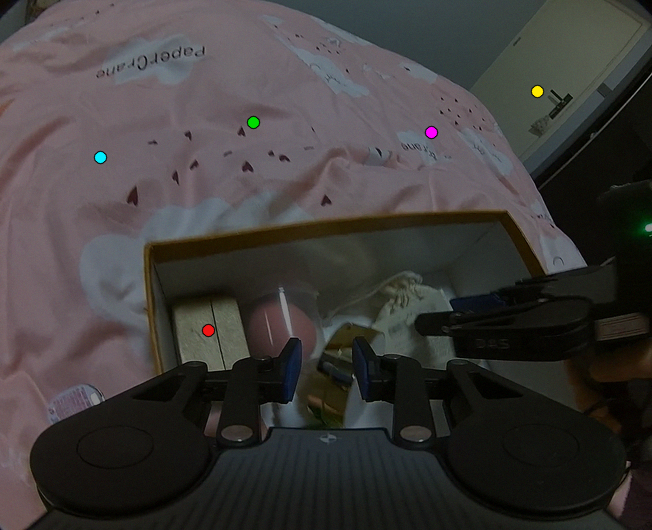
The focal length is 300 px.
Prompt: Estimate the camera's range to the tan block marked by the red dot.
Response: 17.5 centimeters

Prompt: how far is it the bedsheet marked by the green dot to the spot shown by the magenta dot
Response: 47.6 centimeters

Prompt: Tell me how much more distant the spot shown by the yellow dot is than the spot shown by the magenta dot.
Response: 89.5 centimeters

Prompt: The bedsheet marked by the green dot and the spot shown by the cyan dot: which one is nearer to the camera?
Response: the spot shown by the cyan dot

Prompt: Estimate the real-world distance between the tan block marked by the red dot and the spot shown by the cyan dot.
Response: 18.0 centimeters

